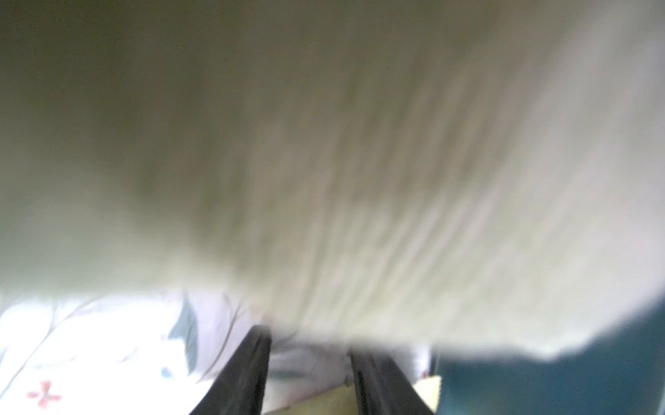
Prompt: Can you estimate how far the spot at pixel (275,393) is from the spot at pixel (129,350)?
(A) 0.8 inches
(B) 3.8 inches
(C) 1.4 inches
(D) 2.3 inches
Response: D

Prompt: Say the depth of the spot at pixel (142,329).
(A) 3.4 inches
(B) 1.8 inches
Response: A

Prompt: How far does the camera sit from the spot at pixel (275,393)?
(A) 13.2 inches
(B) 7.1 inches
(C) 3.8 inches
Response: C

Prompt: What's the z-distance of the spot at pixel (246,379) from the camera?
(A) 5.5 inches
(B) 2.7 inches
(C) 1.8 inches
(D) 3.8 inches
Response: B

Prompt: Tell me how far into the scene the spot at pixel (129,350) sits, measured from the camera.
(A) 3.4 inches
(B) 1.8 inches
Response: A

